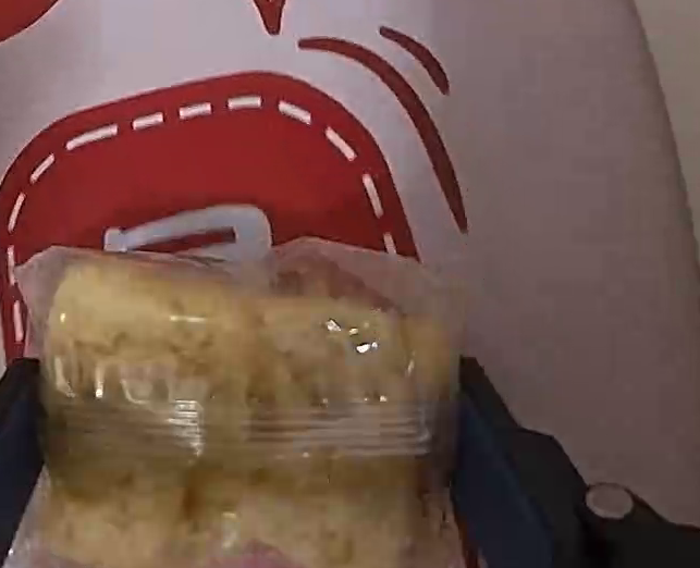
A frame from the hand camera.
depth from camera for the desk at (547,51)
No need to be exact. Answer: 14cm.
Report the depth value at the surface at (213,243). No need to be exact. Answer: 14cm.
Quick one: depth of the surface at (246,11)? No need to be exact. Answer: 14cm.
